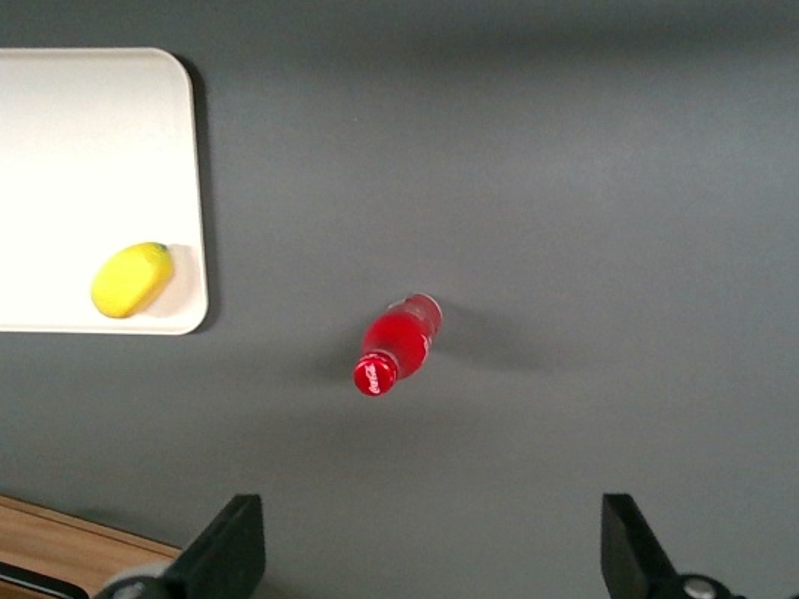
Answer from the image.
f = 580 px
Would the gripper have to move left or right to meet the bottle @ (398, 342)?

Left

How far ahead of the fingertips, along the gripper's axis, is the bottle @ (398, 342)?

27.5 centimetres

